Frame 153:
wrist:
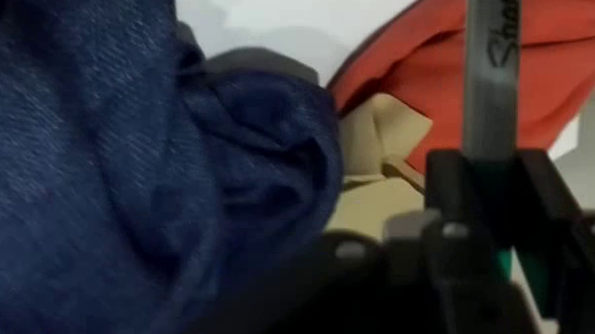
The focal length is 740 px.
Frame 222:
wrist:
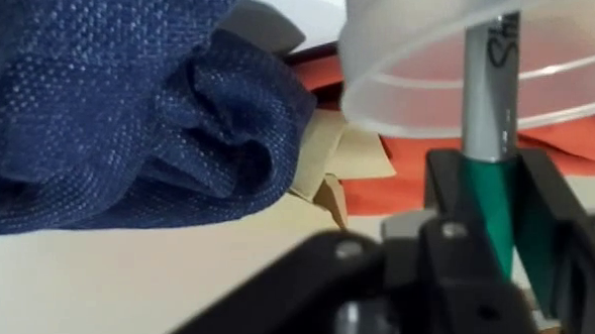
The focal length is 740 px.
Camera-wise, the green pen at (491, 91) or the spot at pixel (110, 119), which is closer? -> the green pen at (491, 91)
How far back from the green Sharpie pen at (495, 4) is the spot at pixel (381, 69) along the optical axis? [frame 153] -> 398 millimeters
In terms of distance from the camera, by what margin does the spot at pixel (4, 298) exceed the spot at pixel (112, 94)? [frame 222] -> 401 millimeters
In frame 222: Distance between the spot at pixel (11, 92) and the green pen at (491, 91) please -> 199 millimeters
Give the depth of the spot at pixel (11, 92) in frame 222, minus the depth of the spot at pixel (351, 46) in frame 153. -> -266 millimeters
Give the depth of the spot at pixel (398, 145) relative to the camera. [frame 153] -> 542 millimeters
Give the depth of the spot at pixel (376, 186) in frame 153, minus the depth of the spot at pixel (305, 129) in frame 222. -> 151 millimeters
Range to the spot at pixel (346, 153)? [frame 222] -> 442 millimeters
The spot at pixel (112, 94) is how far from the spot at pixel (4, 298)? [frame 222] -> 465 millimeters
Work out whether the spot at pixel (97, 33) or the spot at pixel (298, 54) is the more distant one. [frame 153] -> the spot at pixel (298, 54)
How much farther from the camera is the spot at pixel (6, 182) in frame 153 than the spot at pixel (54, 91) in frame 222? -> 125 millimeters
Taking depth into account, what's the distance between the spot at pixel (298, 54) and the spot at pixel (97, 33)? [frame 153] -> 175 millimeters
